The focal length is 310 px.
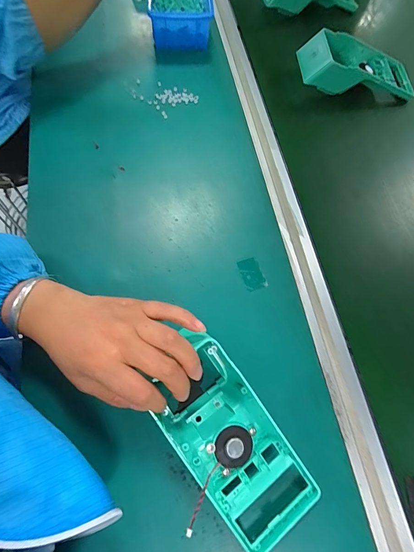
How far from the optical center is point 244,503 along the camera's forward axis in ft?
0.854

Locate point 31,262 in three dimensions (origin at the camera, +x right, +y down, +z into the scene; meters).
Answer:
(-0.176, -0.014, 0.308)

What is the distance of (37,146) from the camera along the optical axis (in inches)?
16.34

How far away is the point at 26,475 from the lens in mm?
192

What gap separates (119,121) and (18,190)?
44.9cm

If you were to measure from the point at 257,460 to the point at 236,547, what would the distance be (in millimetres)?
72

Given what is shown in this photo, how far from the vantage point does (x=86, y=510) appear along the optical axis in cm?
19.8

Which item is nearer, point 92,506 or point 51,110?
point 92,506

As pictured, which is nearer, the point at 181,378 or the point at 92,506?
the point at 92,506

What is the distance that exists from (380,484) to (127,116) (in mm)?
534

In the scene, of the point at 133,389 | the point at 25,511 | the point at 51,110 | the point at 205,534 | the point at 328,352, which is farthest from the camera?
the point at 51,110

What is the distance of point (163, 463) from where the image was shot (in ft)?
0.934

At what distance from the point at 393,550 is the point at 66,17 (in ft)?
2.323

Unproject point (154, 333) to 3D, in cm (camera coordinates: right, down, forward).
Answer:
(-4.1, 4.6, 24.5)

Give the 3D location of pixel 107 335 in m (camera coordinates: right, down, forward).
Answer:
(-0.079, 0.047, 0.244)

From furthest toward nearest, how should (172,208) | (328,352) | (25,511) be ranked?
(172,208) → (328,352) → (25,511)

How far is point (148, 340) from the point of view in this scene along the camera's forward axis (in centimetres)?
24.4

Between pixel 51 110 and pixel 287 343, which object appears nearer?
pixel 287 343

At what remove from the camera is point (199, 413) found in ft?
0.969

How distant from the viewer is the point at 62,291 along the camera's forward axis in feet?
0.937

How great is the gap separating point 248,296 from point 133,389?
0.168 meters

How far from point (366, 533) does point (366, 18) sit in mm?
1154

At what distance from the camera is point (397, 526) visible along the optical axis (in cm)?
28.8
